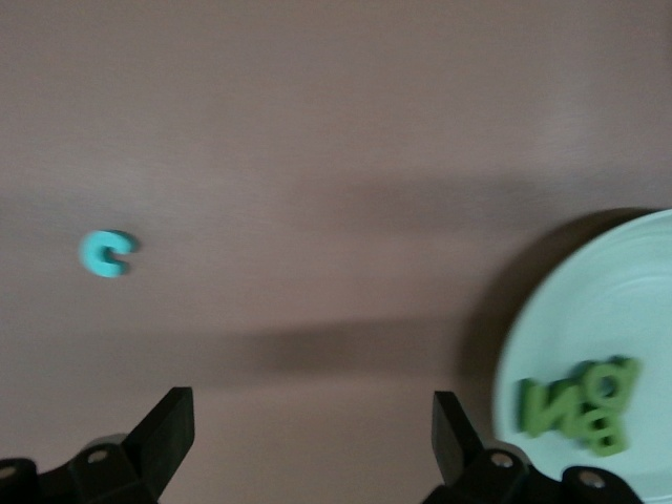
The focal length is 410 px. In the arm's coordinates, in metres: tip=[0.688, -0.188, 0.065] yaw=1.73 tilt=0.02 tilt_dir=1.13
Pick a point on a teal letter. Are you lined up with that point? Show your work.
Teal letter: pixel (106, 254)
Going straight down, the gripper lands at: (319, 354)
Offset right in the image ≈ -0.115 m
Offset up in the image ≈ 0.059 m
Image right, in the arm's axes = (cos(yaw), sin(yaw)) = (cos(1.73), sin(1.73)) = (-0.159, 0.987)
Image up, in the arm's axes = (-sin(yaw), cos(yaw)) = (-0.987, -0.159)
Move = offset right * image right + offset up * image up = -0.115 * (-0.159, 0.987) + 0.059 * (-0.987, -0.159) = (-0.040, -0.123) m
New position = tip + move = (0.688, -0.188) + (-0.040, -0.123) = (0.648, -0.311) m
Distance to move = sqrt((-0.040)^2 + (-0.123)^2) = 0.129 m
Lined up (within 0.02 m)? 0.129 >= 0.02, so no
